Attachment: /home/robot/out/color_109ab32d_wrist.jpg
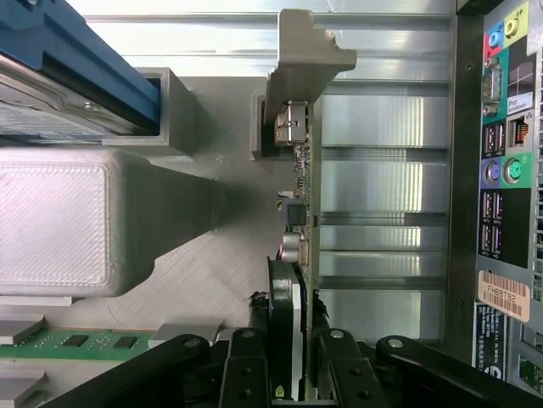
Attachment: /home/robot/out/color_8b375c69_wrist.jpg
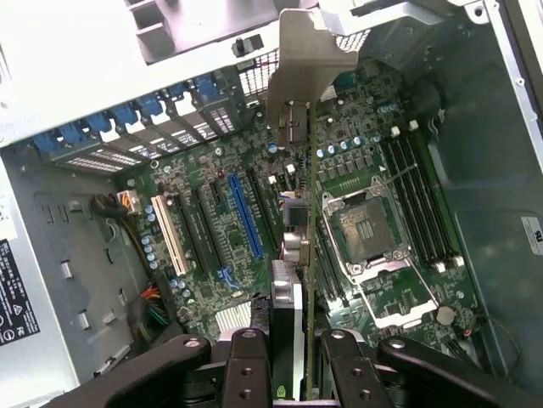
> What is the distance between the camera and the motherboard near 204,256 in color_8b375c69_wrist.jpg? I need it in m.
Somewhere near 0.357 m.
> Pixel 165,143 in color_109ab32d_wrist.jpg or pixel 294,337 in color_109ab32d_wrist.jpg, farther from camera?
Pixel 165,143 in color_109ab32d_wrist.jpg is the more distant one.
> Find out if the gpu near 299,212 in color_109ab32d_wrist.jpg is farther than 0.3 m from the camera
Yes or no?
No
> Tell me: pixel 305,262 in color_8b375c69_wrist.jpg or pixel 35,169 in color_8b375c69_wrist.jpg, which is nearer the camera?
That's pixel 305,262 in color_8b375c69_wrist.jpg.
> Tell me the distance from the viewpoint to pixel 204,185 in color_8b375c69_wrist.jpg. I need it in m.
Roughly 0.358 m.
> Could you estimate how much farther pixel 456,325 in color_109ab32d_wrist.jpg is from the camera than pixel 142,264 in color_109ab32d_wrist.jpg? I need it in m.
Approximately 0.121 m.
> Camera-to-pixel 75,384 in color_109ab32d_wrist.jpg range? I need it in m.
Approximately 0.207 m.
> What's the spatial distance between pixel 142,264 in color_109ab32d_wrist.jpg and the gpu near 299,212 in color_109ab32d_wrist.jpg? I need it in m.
That's roughly 0.081 m.
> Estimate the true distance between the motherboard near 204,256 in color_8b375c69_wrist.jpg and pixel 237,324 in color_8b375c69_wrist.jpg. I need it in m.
I'd say 0.079 m.
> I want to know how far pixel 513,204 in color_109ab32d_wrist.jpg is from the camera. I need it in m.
Estimated at 0.159 m.
